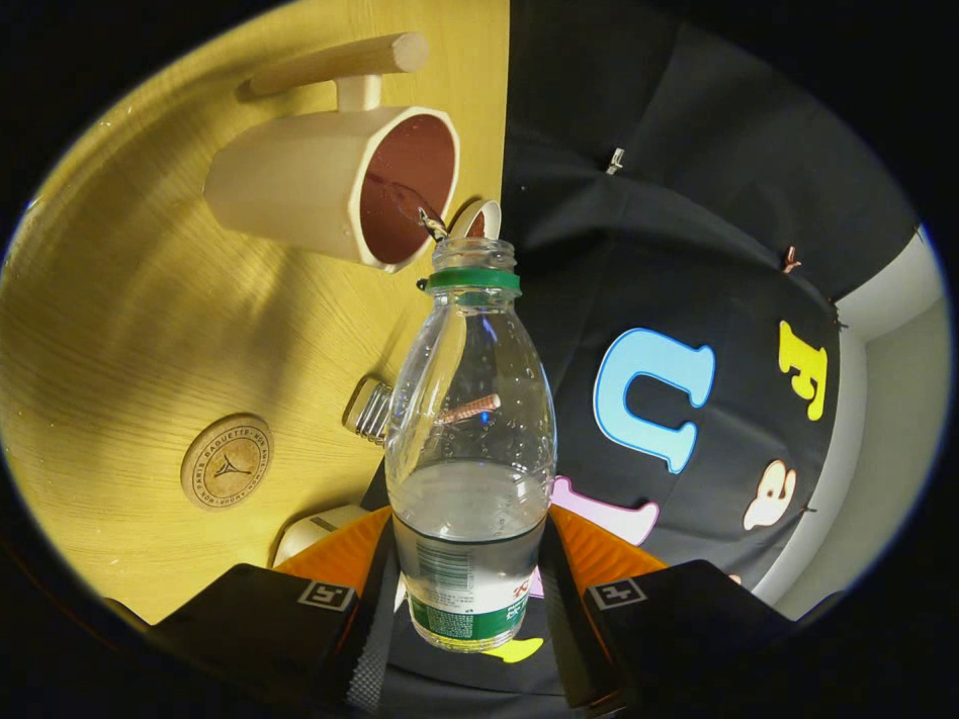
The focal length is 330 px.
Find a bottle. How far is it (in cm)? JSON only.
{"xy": [470, 422], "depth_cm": 9.6}
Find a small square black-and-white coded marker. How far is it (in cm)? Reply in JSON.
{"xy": [327, 596], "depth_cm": 6.0}
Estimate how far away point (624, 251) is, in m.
0.799
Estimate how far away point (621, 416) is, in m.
0.671
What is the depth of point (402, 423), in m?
0.102
